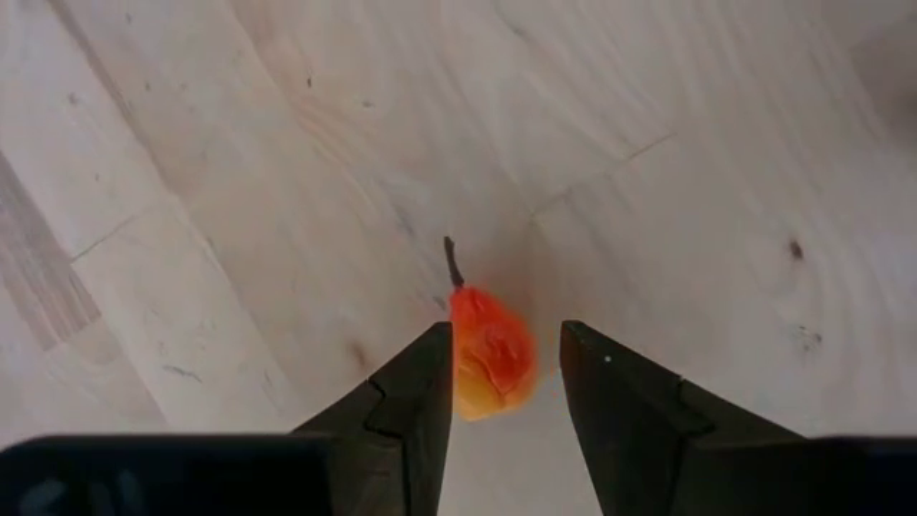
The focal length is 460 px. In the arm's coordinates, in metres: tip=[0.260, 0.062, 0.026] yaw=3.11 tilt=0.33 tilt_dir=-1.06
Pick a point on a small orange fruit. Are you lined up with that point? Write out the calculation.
Small orange fruit: pixel (489, 364)
Going straight down, the gripper lands at: (508, 329)
Gap right in the picture ≈ -0.004 m
Gap up in the picture ≈ -0.008 m
Picture right, in the arm's axes = (cos(yaw), sin(yaw)) = (cos(3.11), sin(3.11)) = (-1.000, 0.032)
Picture up, in the arm's axes = (-sin(yaw), cos(yaw)) = (-0.032, -1.000)
Move = gap right × picture right + gap up × picture up = -0.004 × (-1.000, 0.032) + (-0.008) × (-0.032, -1.000) = (0.004, 0.008) m
Target = tip + move = (0.260, 0.062) + (0.004, 0.008) = (0.264, 0.070) m
Distance to move = √(0.004² + 0.008²) = 0.009 m
Lined up (within 0.02 m)? 0.009 < 0.02, so yes
